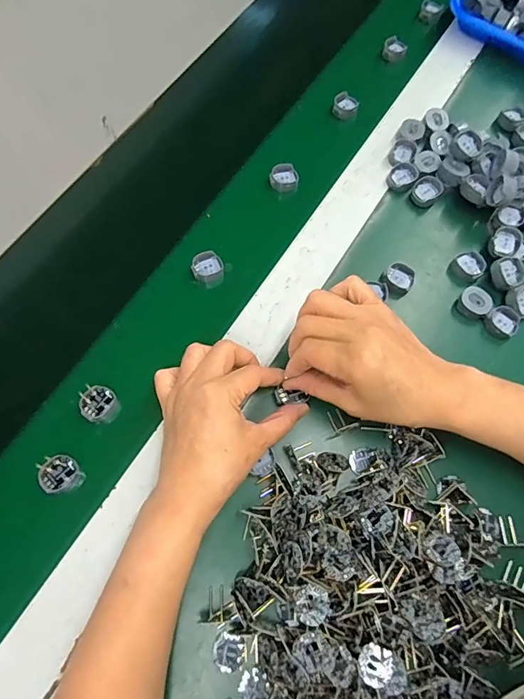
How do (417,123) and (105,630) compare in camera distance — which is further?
(417,123)

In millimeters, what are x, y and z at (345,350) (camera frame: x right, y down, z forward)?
(57, 0, 307)

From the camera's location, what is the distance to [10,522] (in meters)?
0.36

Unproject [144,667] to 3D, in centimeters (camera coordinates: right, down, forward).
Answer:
(-7.1, 19.2, 27.1)

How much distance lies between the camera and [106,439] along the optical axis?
386mm

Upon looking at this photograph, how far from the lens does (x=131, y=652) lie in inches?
10.41

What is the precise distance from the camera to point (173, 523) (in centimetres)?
28.9

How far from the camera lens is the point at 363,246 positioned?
0.44 meters

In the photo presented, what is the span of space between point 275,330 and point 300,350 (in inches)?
2.86

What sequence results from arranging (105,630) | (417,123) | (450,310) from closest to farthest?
(105,630)
(450,310)
(417,123)

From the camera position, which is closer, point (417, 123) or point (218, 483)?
point (218, 483)

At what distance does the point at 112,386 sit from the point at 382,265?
0.28m

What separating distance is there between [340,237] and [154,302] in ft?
0.63

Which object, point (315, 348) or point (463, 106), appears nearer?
point (315, 348)

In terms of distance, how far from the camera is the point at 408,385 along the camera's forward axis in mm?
308

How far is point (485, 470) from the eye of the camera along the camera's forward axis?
365 millimetres

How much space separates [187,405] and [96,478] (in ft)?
0.40

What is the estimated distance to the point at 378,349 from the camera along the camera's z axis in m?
0.30

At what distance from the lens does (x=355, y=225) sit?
1.451 feet

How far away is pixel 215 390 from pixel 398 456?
16.0 centimetres

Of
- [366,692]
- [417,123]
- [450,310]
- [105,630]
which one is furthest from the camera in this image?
[417,123]

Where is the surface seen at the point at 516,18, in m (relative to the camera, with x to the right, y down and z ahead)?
(0.290, -0.377, 0.510)

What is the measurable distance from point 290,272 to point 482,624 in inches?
12.36
